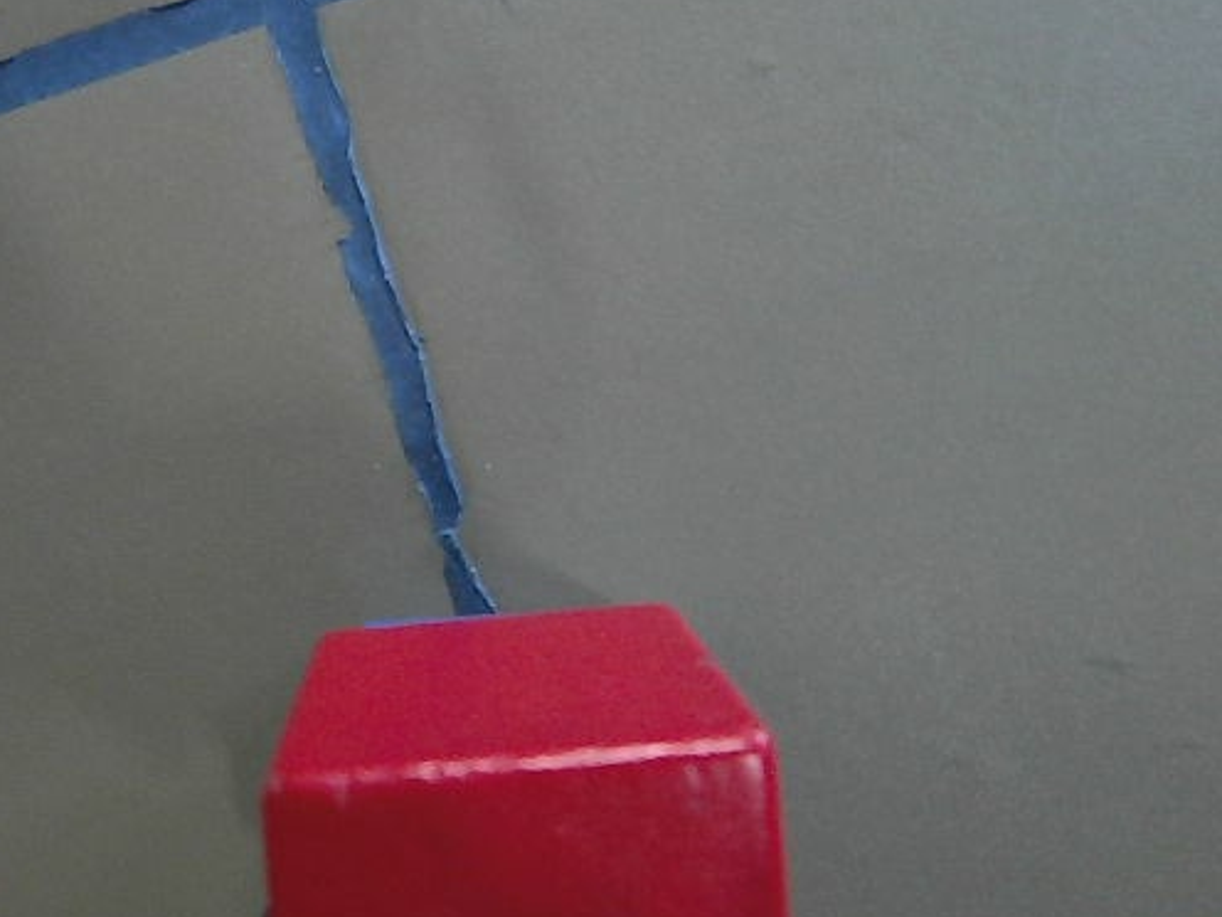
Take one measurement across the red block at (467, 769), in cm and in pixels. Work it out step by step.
Actual size ≈ 5.3 cm
Opposite edges: (272, 769), (774, 769)
Apparent size = 774 - 272 = 502 px
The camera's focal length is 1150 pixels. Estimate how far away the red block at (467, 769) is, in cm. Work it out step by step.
Depth = focal length * actual size / apparent size = 1150 * 5.3 / 502 = 12.1 cm
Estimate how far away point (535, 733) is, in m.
0.12
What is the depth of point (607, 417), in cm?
21.3
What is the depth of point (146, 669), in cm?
21.4
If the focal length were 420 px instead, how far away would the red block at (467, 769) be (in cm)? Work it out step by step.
Depth = focal length * actual size / apparent size = 420 * 5.3 / 502 = 4.4 cm
